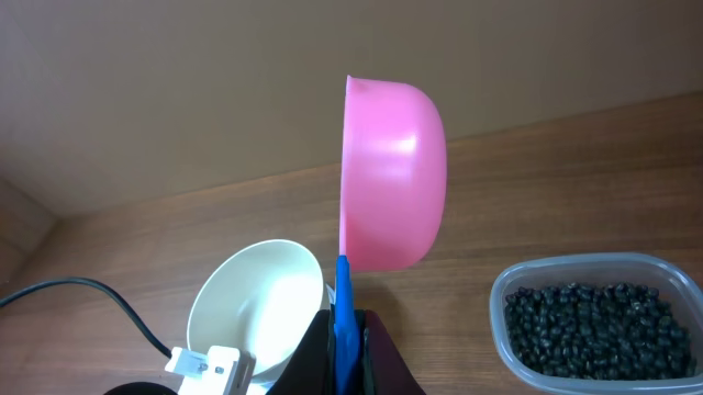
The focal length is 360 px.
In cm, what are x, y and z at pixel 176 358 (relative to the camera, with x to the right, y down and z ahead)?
(-14.8, 14.0, 30.5)

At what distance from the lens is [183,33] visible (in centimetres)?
51.8

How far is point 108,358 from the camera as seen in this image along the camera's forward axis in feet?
1.804

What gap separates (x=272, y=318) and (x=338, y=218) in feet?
0.631

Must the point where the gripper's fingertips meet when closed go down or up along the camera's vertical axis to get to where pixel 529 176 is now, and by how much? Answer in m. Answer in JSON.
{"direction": "up", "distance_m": 0.064}

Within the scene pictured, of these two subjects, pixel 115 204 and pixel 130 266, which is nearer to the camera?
pixel 130 266

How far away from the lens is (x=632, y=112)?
515mm

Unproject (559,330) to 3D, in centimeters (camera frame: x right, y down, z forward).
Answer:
(18.9, 12.0, 31.5)

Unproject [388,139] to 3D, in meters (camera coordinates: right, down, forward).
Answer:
(0.012, -0.017, 0.108)

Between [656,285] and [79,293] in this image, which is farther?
[79,293]

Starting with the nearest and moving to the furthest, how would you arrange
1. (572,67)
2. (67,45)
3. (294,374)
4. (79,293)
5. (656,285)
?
(294,374) → (656,285) → (572,67) → (67,45) → (79,293)

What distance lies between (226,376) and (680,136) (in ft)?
1.997

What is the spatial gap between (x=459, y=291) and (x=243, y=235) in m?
0.382

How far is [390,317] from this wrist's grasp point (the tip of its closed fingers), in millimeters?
364

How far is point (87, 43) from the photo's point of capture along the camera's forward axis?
546mm

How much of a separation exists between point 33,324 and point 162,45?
58.3 cm

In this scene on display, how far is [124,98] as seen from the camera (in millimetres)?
617

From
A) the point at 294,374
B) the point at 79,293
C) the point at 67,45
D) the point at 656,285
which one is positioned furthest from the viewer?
the point at 79,293

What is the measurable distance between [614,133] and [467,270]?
0.299m

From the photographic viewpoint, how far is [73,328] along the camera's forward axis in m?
0.625

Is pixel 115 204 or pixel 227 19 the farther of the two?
pixel 115 204

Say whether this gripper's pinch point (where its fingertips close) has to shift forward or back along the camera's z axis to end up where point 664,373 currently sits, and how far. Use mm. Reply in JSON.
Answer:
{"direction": "forward", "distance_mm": 178}

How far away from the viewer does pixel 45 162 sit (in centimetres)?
77.4

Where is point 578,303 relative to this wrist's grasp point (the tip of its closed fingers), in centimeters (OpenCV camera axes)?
(21.7, 6.5, 23.7)

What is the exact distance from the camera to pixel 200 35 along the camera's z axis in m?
0.518

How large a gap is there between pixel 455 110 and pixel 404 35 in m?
0.148

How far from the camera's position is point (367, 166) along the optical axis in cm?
10.8
